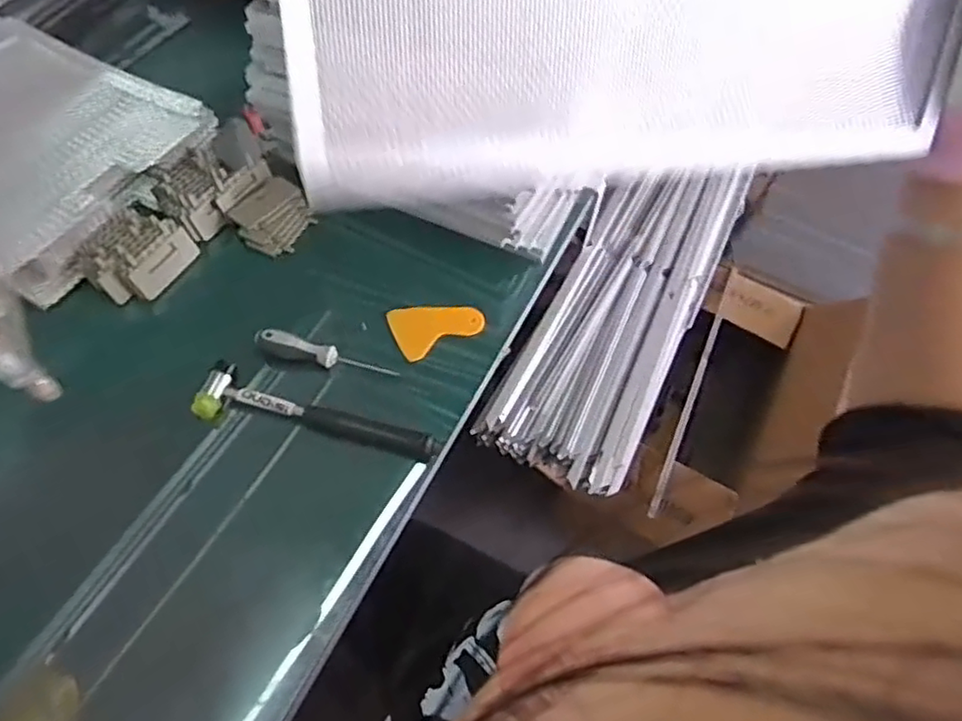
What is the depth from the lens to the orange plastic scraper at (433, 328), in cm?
75.0
